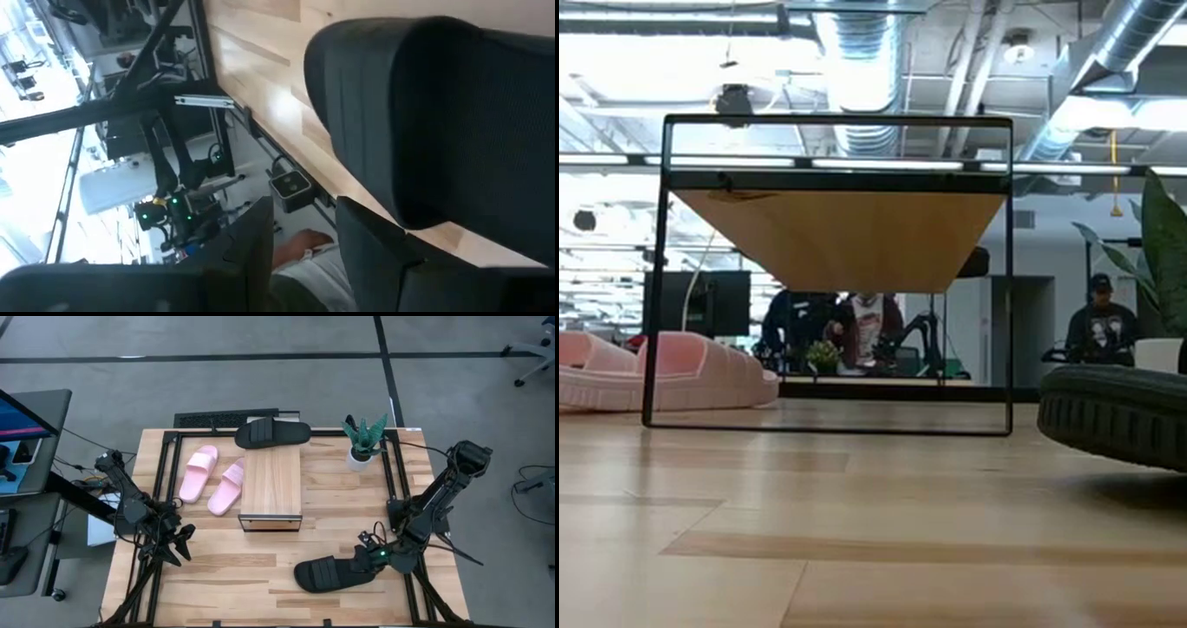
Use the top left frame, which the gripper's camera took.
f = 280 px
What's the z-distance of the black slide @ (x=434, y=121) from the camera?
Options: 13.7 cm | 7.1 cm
13.7 cm
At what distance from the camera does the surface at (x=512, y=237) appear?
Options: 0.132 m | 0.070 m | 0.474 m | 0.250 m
0.132 m
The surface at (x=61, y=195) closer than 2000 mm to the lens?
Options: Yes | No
No
